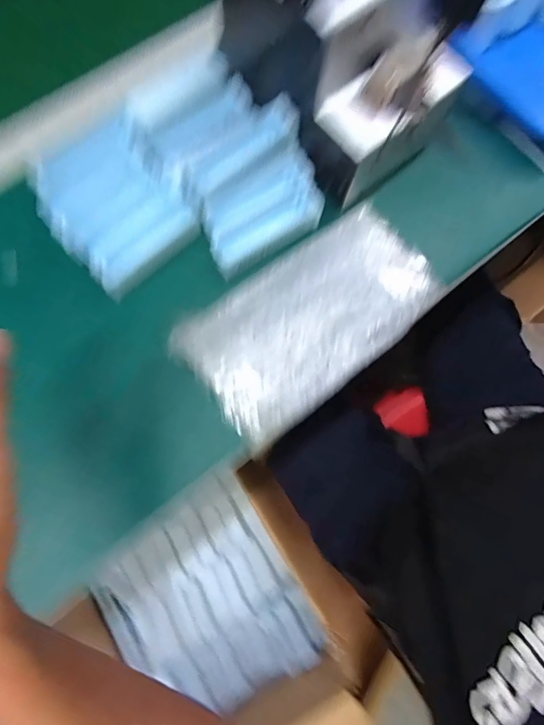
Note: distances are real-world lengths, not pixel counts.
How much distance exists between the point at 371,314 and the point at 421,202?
0.432 ft

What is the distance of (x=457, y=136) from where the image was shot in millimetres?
410

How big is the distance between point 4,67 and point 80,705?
76.0 cm

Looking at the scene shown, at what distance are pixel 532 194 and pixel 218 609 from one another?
2.642 feet

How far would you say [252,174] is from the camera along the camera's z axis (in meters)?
0.367

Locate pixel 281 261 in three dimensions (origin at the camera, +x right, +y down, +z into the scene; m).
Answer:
(0.009, -0.093, 0.380)

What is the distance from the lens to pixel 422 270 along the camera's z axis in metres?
0.399

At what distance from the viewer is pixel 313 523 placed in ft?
1.812

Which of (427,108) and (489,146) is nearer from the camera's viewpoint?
(427,108)

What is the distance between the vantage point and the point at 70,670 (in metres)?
0.217

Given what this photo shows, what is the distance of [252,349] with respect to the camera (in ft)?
1.206

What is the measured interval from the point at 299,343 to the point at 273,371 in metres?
0.035

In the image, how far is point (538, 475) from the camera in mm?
304

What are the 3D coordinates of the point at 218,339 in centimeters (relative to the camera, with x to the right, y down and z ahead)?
(-4.8, -2.1, 36.9)

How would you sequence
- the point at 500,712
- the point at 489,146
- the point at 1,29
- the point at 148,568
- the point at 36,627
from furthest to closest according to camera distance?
the point at 148,568 → the point at 1,29 → the point at 489,146 → the point at 36,627 → the point at 500,712

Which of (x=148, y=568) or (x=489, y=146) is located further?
(x=148, y=568)

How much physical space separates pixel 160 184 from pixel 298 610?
74.2 centimetres

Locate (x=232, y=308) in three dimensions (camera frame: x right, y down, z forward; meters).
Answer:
(-0.036, -0.050, 0.376)

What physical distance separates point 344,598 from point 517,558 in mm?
419

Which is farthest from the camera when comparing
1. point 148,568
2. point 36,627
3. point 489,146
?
point 148,568

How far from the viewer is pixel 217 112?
1.260 ft

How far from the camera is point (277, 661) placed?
0.735 meters

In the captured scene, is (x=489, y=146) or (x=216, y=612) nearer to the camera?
(x=489, y=146)
